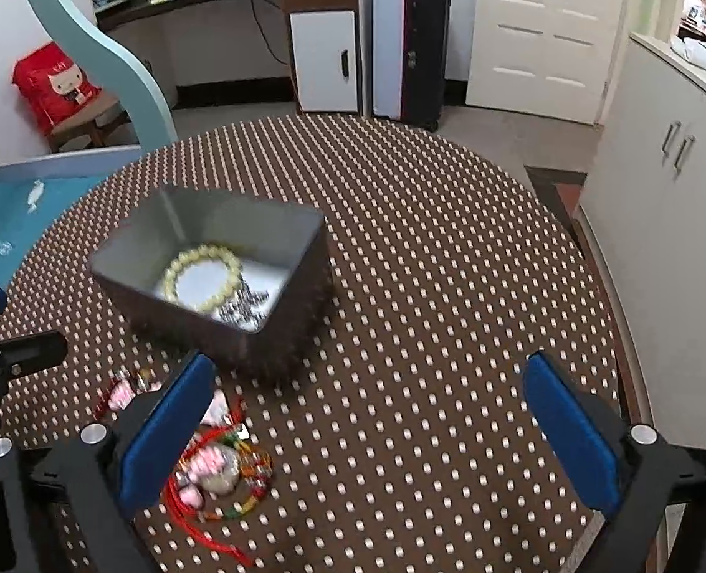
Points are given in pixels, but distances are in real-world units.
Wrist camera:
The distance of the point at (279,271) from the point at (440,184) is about 18 cm.
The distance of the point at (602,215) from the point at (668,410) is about 69 cm.
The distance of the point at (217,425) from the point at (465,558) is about 16 cm.
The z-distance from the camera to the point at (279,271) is 29 cm.
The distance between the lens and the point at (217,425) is 22 cm.
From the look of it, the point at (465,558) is 16 cm from the camera.
